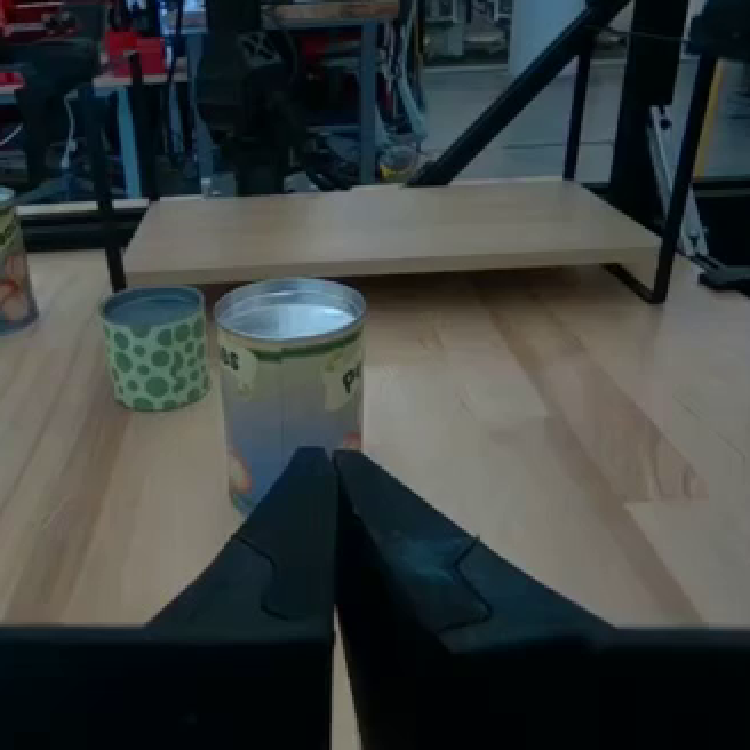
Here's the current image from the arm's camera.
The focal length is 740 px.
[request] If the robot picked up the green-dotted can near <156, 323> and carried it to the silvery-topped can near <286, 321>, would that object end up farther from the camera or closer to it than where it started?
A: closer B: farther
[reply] A
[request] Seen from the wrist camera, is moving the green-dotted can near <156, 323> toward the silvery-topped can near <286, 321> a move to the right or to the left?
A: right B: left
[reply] A
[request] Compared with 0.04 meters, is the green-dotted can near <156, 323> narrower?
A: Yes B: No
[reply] B
